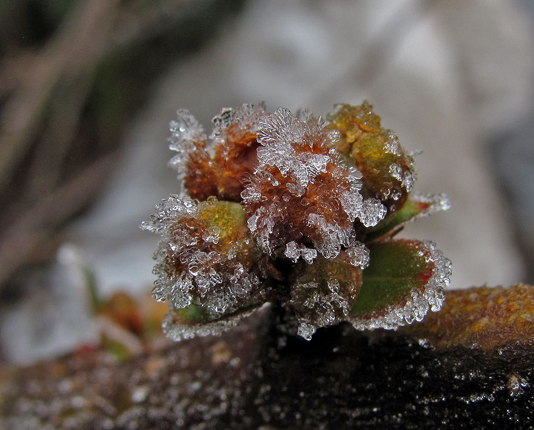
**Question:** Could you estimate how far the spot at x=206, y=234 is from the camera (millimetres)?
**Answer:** Roughly 33 mm.

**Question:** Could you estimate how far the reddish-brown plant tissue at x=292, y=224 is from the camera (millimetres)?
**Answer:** Roughly 33 mm.

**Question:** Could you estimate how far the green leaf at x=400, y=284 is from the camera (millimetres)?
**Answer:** Roughly 34 mm.

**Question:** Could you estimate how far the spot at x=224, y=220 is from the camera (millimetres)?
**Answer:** Roughly 33 mm.

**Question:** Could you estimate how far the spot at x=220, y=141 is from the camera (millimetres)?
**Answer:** Roughly 36 mm.

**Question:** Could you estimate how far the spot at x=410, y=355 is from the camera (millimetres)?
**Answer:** Roughly 36 mm.

